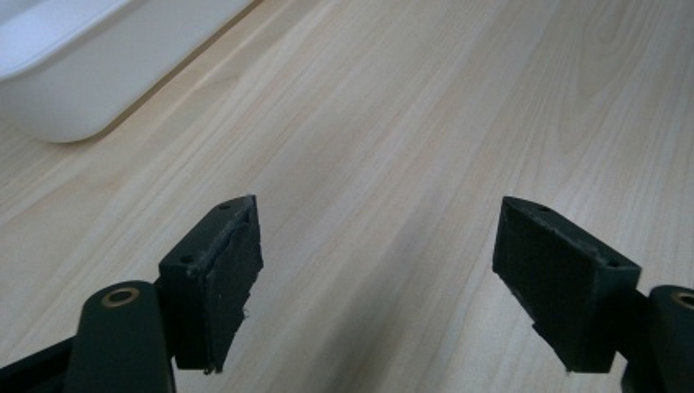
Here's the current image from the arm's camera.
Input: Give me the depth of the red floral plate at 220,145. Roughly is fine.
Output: I can't tell, because I don't see any red floral plate.
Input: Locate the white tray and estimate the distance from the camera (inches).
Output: 74,74, 6 in
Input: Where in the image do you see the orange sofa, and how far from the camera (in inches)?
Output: No orange sofa in view, so I can't say.
